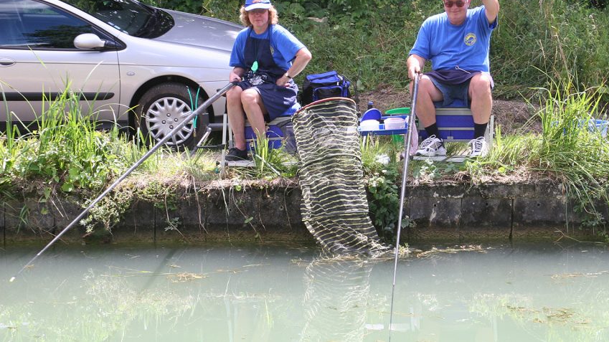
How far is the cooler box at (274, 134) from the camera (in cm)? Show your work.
Opposite edges: (245, 135), (294, 135)
Real size ≈ 36.6 cm
Apparent size = 294 − 245 = 49 px
Focal length ≈ 1720 px
Depth = focal length × real size / apparent size = 1720 × 36.6 / 49 = 1284.7 cm
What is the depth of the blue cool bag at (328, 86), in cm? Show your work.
Opposite edges: (300, 94), (350, 84)
Real size ≈ 36.6 cm
Apparent size = √((350 − 300)² + (94 − 84)²) = 51 px
Depth = focal length × real size / apparent size = 1720 × 36.6 / 51 = 1234.4 cm
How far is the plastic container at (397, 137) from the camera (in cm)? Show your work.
Opposite edges: (397, 107), (397, 143)
Real size ≈ 29.0 cm
Apparent size = 143 − 107 = 36 px
Depth = focal length × real size / apparent size = 1720 × 29.0 / 36 = 1385.6 cm
